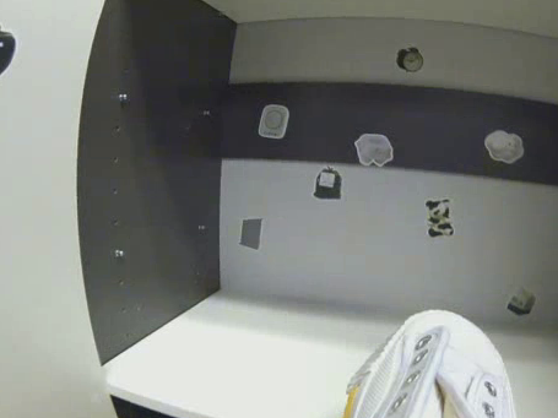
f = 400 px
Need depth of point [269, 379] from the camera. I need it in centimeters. Approximately 31.0 cm.
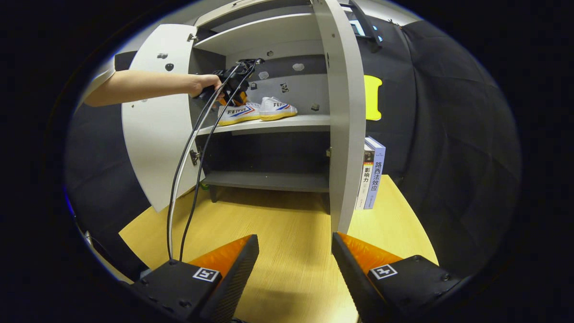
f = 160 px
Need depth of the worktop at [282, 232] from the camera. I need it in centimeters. Approximately 41.2 cm.
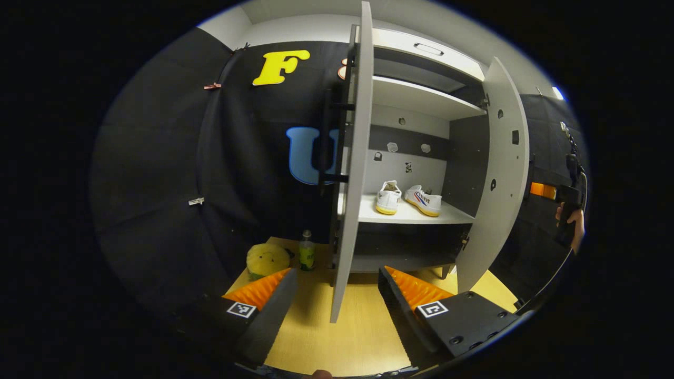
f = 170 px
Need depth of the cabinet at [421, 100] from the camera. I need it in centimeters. Approximately 47.8 cm.
